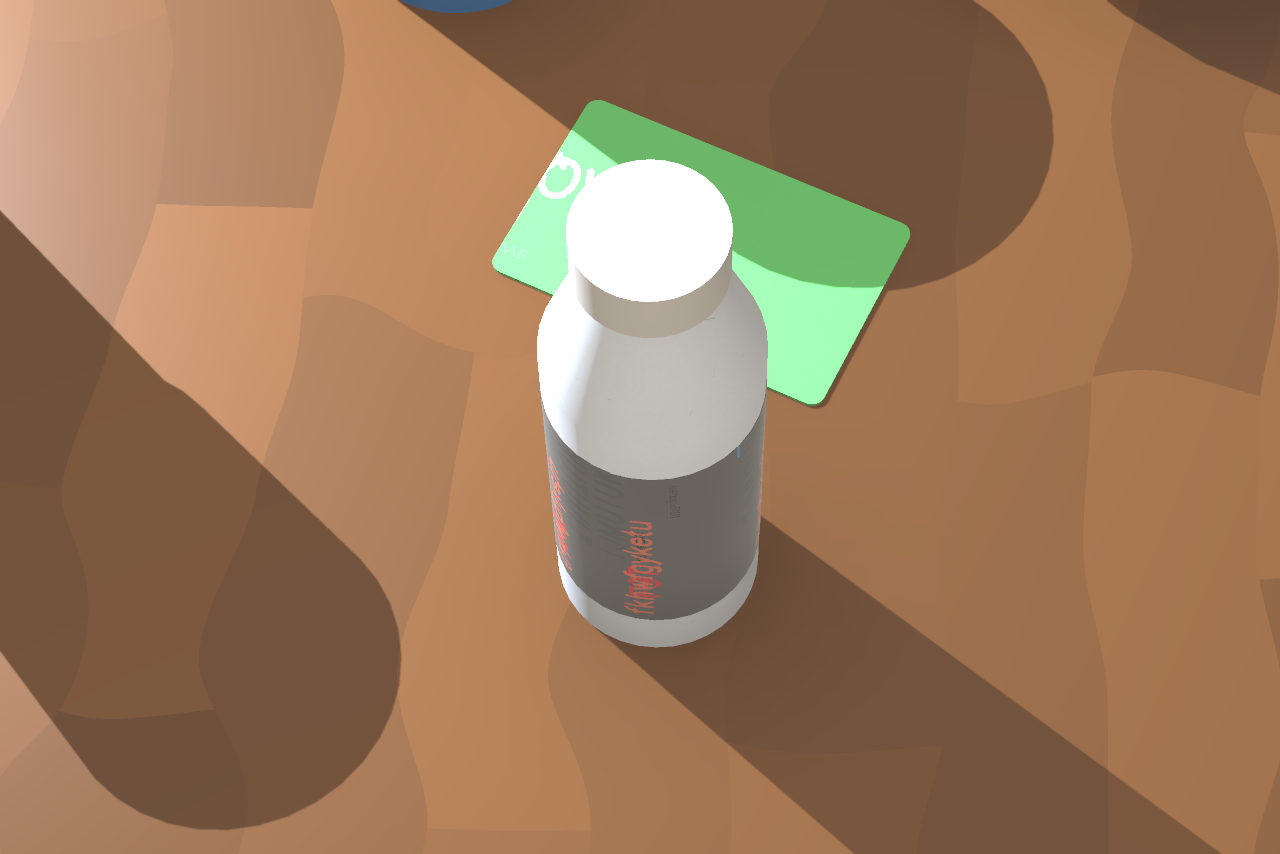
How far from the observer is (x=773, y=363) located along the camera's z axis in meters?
0.639

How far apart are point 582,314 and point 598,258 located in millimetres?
19

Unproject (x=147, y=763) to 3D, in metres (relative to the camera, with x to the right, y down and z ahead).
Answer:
(-0.106, 0.073, 0.597)

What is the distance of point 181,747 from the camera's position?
23.57 inches

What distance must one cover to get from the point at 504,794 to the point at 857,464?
111 millimetres

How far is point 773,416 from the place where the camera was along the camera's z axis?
0.634 m

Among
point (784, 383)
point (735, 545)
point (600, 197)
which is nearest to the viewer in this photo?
point (600, 197)

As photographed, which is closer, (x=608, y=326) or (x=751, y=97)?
(x=608, y=326)

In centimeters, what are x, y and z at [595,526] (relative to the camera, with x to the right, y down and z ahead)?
(-0.9, 2.0, 56.1)

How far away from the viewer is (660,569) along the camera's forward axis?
57.2 cm

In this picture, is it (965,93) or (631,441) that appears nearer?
(631,441)

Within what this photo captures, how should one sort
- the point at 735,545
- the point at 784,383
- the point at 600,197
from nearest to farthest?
the point at 600,197, the point at 735,545, the point at 784,383

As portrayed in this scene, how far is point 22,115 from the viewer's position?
0.676 metres

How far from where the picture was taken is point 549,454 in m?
0.559

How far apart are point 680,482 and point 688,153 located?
150 millimetres

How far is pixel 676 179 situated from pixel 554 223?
15.9cm

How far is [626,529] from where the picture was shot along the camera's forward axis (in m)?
0.556

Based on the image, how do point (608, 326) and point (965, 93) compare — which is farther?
point (965, 93)

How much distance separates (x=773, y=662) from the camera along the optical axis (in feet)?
1.987

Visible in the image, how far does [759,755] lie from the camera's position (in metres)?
0.596

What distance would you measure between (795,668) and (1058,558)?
65mm

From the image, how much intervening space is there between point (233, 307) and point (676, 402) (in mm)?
170

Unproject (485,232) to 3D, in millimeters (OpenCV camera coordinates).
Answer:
(-37, -46, 658)
